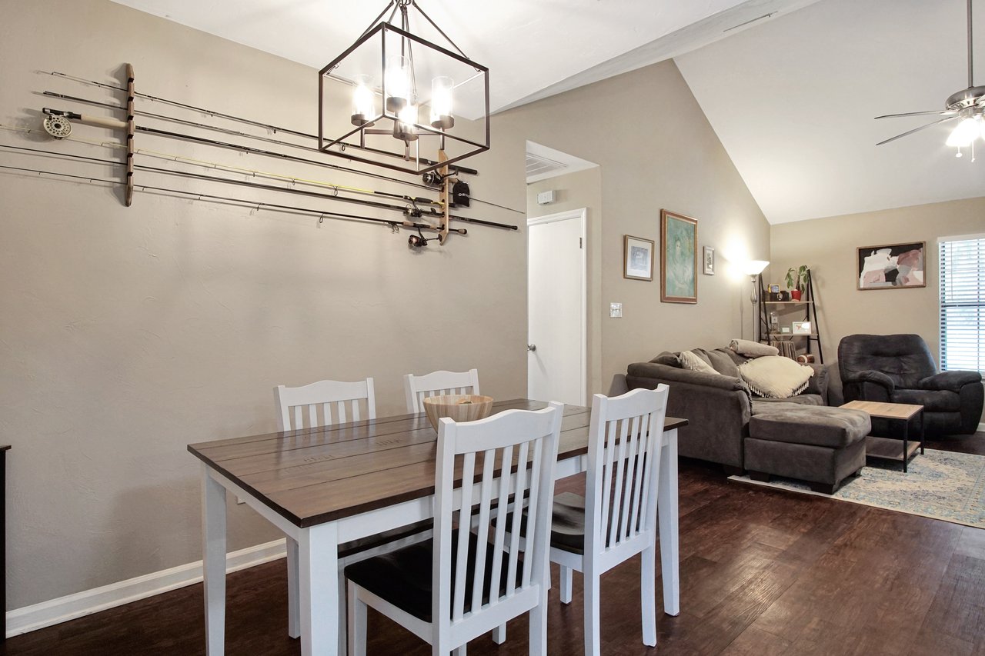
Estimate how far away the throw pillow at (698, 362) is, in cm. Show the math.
Endpoints: (680, 362), (717, 371)
Real span ≈ 30.1 cm
Span in the image = sqrt((717 - 680)^2 + (371 - 362)^2) = 38 px
Focal length ≈ 530 px
Depth = focal length * real span / span in the image = 530 * 30.1 / 38 = 419.8 cm
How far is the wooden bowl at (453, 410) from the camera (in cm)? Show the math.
Endpoints: (426, 416), (491, 398)
Real span ≈ 21.5 cm
Span in the image = sqrt((491 - 426)^2 + (416 - 398)^2) = 67 px
Depth = focal length * real span / span in the image = 530 * 21.5 / 67 = 170.1 cm
